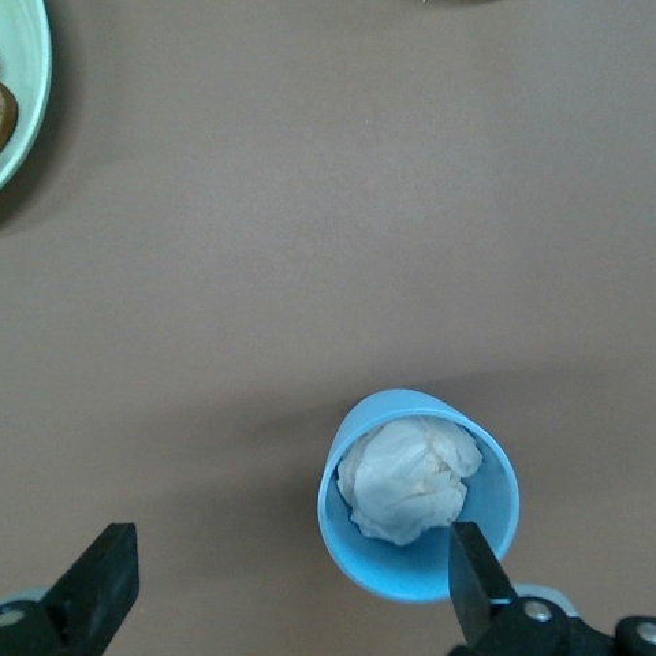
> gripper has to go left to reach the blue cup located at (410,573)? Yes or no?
No
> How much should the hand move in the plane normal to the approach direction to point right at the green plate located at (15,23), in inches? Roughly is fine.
Shift 6 inches left and 9 inches up.
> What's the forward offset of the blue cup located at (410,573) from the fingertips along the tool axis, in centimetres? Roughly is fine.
Something like 6 centimetres.
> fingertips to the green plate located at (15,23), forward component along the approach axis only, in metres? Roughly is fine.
I'd say 0.14 metres.
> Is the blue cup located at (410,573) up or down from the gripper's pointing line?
You'd move down.
